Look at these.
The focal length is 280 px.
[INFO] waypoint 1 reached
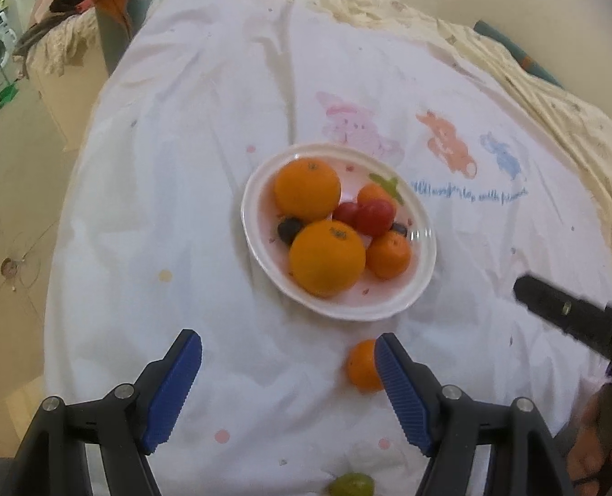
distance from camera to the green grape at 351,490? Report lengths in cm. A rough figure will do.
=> 14 centimeters
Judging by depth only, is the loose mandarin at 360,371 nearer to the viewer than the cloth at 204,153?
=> yes
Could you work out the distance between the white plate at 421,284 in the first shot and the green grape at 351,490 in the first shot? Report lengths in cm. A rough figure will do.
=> 19 centimeters
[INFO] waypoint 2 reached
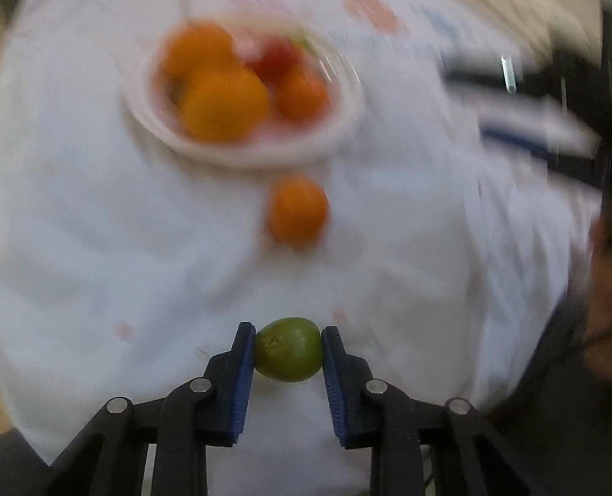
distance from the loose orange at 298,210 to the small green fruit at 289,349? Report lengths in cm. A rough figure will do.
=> 8 centimeters
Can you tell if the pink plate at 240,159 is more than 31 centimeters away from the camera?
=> no
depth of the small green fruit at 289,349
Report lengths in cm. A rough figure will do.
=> 11 centimeters
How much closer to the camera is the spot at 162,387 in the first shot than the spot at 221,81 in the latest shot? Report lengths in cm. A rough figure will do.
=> 8 centimeters
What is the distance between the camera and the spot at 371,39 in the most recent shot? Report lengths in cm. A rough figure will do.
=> 27 centimeters
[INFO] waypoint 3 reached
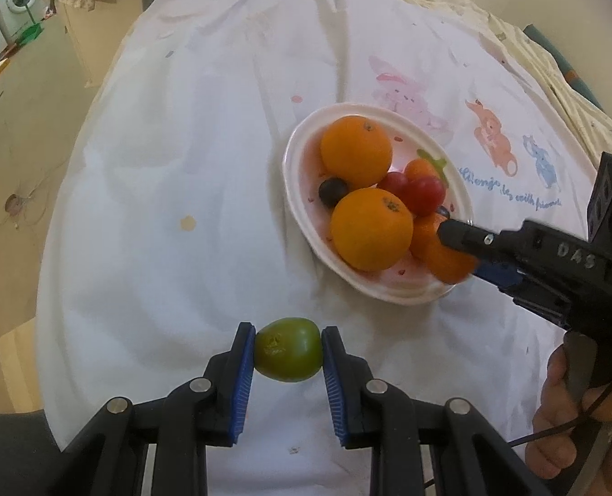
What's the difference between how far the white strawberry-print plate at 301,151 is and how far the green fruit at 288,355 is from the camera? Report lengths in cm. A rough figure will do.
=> 12 centimeters
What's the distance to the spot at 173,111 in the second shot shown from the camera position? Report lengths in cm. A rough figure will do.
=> 18 centimeters
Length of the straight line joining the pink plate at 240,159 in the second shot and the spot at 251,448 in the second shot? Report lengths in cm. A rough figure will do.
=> 18 centimeters
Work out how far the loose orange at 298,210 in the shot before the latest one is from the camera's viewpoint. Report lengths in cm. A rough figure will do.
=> 16 centimeters
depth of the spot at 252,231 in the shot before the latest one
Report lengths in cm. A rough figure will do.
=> 18 centimeters
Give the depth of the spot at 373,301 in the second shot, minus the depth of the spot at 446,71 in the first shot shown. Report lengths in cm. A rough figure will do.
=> -40 centimeters
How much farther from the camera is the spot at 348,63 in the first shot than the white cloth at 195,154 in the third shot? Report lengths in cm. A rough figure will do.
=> 26 centimeters
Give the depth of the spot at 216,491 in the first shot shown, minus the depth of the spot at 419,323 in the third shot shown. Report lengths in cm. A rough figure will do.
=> -9 centimeters
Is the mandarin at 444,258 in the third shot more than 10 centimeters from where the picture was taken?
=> yes
